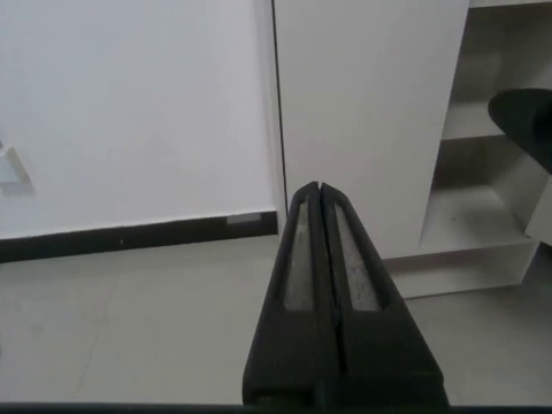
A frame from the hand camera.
- depth of the surface at (132,368): 22.2in
- the surface at (192,361) distance from lens: 22.3in
- farther from camera (the surface at (128,254) vs the surface at (208,117)): The surface at (128,254)
- distance from camera to the surface at (79,148): 25.0in
- d(the surface at (128,254), the surface at (547,363)): 29.3in
- estimated 3D distance, the surface at (208,117) to the surface at (79,148): 8.8in
- the surface at (192,361) to the surface at (132,368) dist: 3.5in
